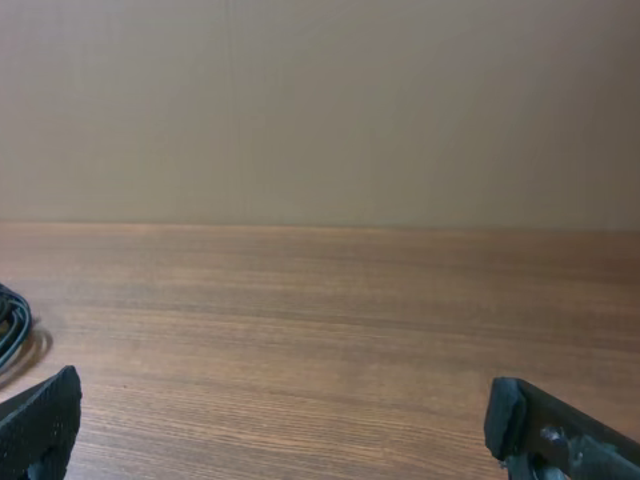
**Between the plain beige wall at pixel (295,108) and the point at (623,370), what's the distance in centimeters? Number only.**
44.7

**Between the point at (110,75) and the point at (559,46), what's the distance in centimeters? Number only.**
57.3

**Between the point at (123,407) and the point at (318,191), what's the distance in centimeters? Number only.**
38.6

**Between the point at (86,200) and the point at (71,316), what's the distance in centimeters? Number only.**
30.2

**Where along the depth axis is the point at (71,316), counting from the camera in centimeters? Number only.**
45.0

**Which is closer to where the photo was taken from, the point at (123,407) or the point at (559,46)?**
point at (123,407)

